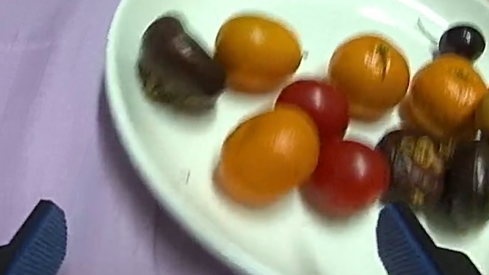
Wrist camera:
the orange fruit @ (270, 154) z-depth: 6.1 inches
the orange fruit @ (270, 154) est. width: 1.7 inches
